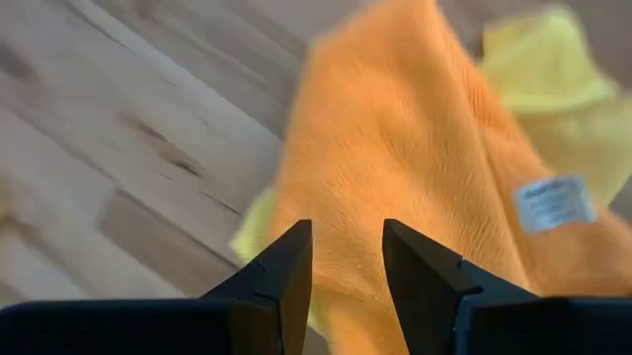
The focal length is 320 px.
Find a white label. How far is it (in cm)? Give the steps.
Pixel: (555, 201)
Edge pixels: (548, 178), (558, 225)
Size in pixels = √((558 - 548)² + (225 - 178)²) = 48 px
Actual size ≈ 2.2 cm
Distance from the camera = focal length · actual size / size in pixels = 320 · 2.2 / 48 = 14.7 cm
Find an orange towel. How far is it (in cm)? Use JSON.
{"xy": [415, 148], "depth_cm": 14.4}
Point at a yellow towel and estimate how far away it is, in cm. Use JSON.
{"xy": [553, 89], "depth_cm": 15.1}
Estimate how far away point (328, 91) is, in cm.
14.5
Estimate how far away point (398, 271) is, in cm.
8.9
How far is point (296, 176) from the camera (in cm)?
14.4
